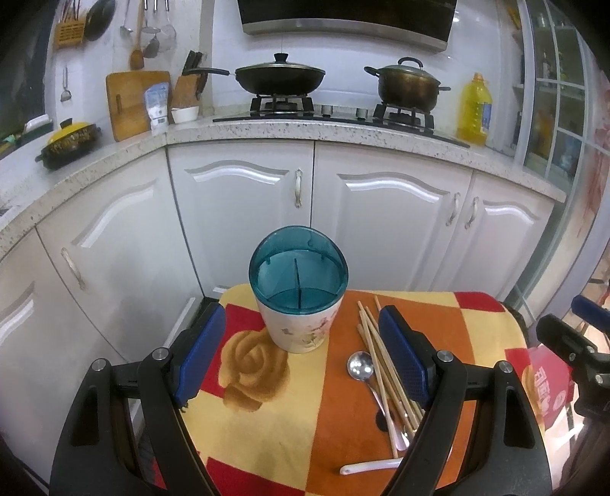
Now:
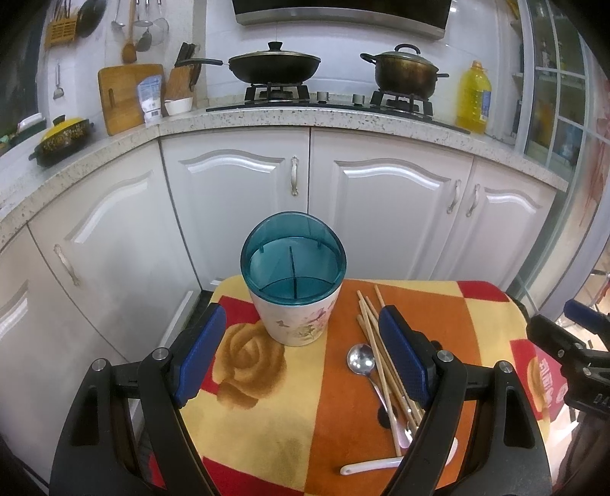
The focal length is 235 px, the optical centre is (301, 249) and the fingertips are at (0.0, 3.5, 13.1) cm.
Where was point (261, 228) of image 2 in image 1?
[268, 241]
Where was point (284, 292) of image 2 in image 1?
[289, 302]
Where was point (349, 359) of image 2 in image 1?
[350, 365]
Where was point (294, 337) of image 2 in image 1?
[297, 344]
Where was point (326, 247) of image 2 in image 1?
[329, 260]
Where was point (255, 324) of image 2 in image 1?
[260, 331]
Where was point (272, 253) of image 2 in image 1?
[278, 265]
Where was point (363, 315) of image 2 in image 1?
[363, 324]
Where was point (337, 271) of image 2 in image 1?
[339, 283]
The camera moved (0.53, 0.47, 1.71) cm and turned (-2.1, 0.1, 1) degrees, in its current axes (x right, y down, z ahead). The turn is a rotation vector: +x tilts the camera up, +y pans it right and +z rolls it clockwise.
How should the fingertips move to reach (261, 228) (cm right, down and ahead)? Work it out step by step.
Match in image 1: (268, 241)
Lens distortion: small
Corrected for the turn = (268, 241) rotated by (2.1, -0.1, -1) degrees = (267, 233)
Parallax in x = 267 − 261 = 6 px, too small to triangulate
Depth by eye ≈ 28.9 cm
Right of the camera = (x − centre x) × depth ÷ focal length = (261 − 301) × 28.9 ÷ 235 = -4.9 cm
Down from the camera = (y − centre y) × depth ÷ focal length = (228 − 249) × 28.9 ÷ 235 = -2.6 cm
From the fingertips = (right, down, depth) − fingertips = (-4.9, -2.6, 28.9) − (0.0, 3.5, 13.1) = (-4.9, -6.1, 15.8) cm
If I closed now, would that point be between the fingertips? no
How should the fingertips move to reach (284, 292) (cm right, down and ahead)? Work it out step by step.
Match in image 1: (289, 302)
Lens distortion: small
Corrected for the turn = (289, 302) rotated by (2.1, -0.1, -1) degrees = (290, 293)
Parallax in x = 290 − 284 = 6 px, too small to triangulate
Depth by eye ≈ 27.0 cm
Right of the camera = (x − centre x) × depth ÷ focal length = (284 − 301) × 27.0 ÷ 235 = -2.0 cm
Down from the camera = (y − centre y) × depth ÷ focal length = (292 − 249) × 27.0 ÷ 235 = 4.9 cm
From the fingertips = (right, down, depth) − fingertips = (-2.0, 4.9, 27.0) − (0.0, 3.5, 13.1) = (-2.0, 1.4, 13.9) cm
If I closed now, would that point be between the fingertips? no
